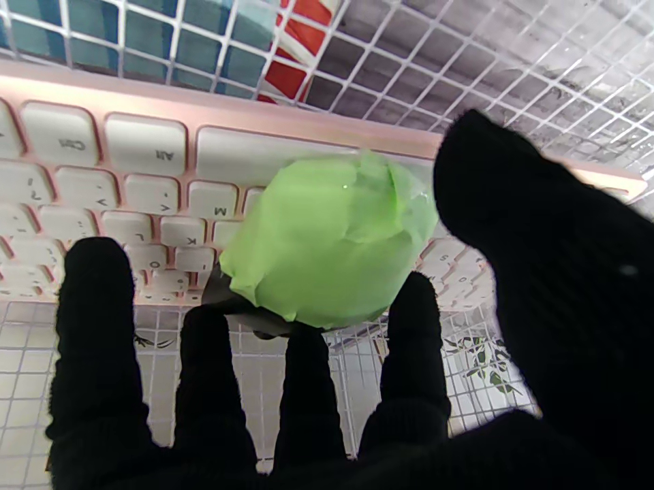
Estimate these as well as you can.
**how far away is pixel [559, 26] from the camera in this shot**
approximately 13.3 cm

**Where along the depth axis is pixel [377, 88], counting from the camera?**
approximately 14.6 cm

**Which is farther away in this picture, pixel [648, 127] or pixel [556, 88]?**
pixel [648, 127]

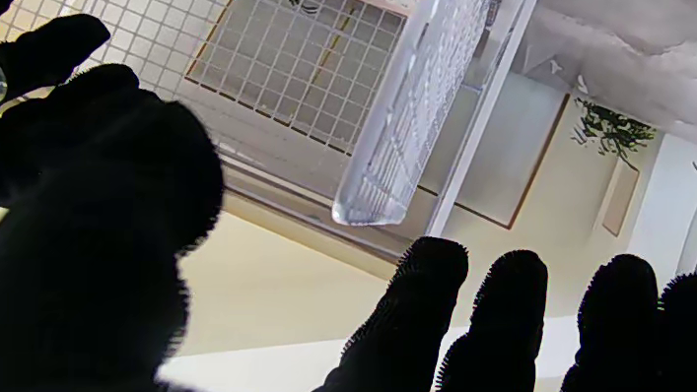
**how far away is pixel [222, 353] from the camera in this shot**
approximately 49.0 cm

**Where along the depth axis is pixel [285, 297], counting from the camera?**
approximately 49.1 cm

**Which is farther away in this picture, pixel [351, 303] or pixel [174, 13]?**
pixel [174, 13]

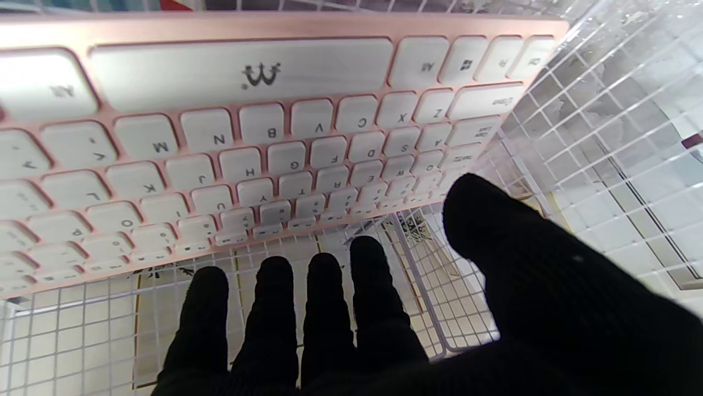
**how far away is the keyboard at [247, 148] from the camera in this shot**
approximately 10.4 cm

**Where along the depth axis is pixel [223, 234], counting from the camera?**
approximately 14.3 cm

